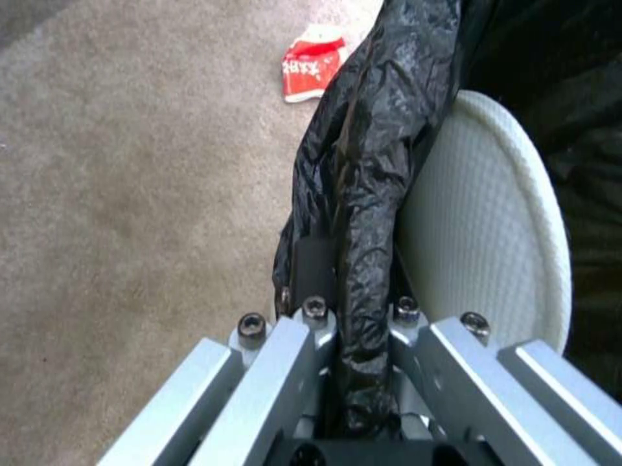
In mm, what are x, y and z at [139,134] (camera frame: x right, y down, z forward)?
(-249, -108, 459)

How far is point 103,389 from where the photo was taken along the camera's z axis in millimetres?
337

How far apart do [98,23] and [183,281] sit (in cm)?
36.0

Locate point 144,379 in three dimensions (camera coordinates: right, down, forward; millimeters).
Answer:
(-187, 124, 354)

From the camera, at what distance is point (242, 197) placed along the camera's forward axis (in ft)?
1.582

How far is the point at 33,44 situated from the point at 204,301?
0.377 metres

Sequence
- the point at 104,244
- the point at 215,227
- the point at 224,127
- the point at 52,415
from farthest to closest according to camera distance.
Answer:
the point at 224,127
the point at 215,227
the point at 104,244
the point at 52,415

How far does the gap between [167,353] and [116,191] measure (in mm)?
178

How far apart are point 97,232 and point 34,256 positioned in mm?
64

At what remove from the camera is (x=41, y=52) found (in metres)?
0.451

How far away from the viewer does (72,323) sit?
34.8 centimetres

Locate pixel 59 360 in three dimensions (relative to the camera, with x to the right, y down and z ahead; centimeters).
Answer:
(-26.7, 10.2, 33.3)

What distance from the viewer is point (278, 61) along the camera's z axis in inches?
24.81

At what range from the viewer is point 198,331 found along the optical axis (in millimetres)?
393

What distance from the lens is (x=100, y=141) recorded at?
43.4 cm

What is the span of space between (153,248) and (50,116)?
0.649 feet

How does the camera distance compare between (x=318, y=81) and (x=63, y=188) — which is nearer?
(x=63, y=188)

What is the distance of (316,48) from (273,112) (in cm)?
16.2

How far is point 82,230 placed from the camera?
0.386 meters

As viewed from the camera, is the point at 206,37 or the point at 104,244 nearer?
the point at 104,244

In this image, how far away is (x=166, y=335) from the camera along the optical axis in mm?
378

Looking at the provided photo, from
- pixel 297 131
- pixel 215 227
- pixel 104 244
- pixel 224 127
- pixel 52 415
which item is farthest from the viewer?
pixel 297 131
